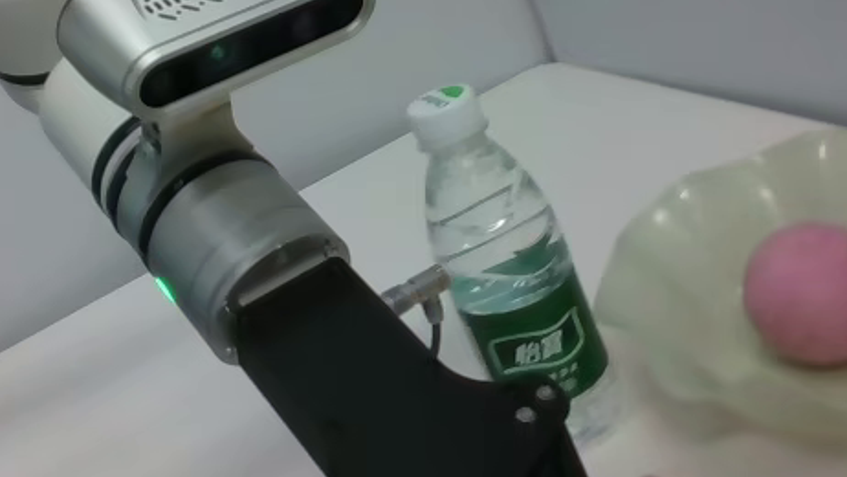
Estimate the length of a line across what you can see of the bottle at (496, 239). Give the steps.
True span ≈ 17.7 cm
Endpoints: (436, 91), (579, 443)
Apparent span = √((579 − 436)² + (443 − 91)²) = 380 px
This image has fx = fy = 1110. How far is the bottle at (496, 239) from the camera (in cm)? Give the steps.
Distance from the camera = focal length × true span / apparent span = 1110 × 17.7 / 380 = 51.7 cm
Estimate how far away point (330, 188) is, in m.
0.929
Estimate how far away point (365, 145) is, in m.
0.971
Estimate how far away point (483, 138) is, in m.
0.485
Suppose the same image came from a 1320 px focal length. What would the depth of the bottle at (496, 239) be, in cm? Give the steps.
Distance from the camera = focal length × true span / apparent span = 1320 × 17.7 / 380 = 61.5 cm
